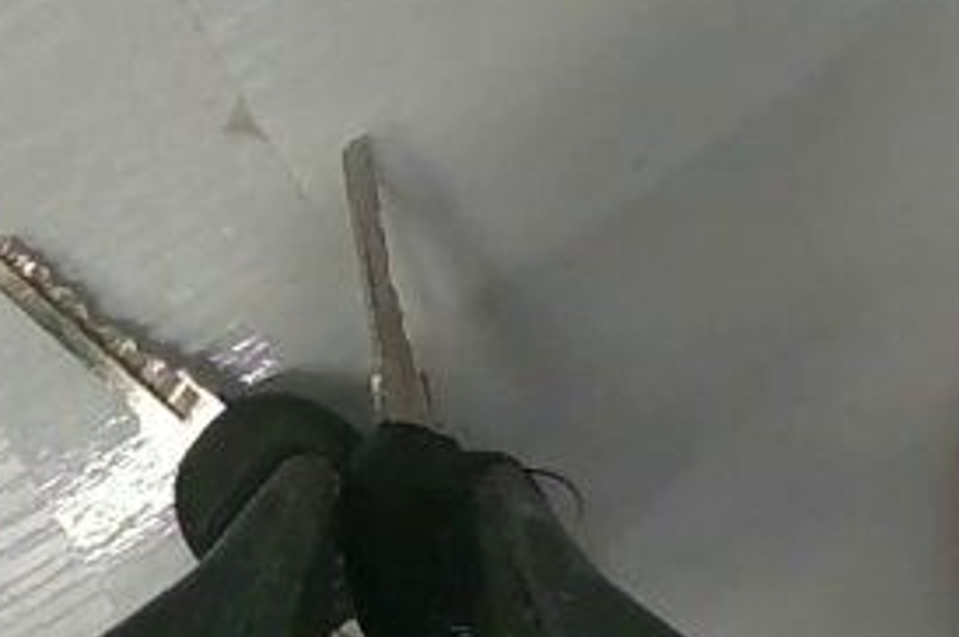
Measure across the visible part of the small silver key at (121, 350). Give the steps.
Actual span ≈ 3.3 cm
Edge pixels: (5, 239), (200, 425)
Span in pixels = √((200 - 5)² + (425 - 239)²) = 269 px
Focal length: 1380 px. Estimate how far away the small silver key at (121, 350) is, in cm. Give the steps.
Distance = focal length · actual span / span in pixels = 1380 · 3.3 / 269 = 16.9 cm
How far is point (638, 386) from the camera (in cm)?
16.7
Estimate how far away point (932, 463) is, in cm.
16.7
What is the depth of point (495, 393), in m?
0.17
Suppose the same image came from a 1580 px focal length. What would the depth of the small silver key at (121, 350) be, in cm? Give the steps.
Distance = focal length · actual span / span in pixels = 1580 · 3.3 / 269 = 19.4 cm
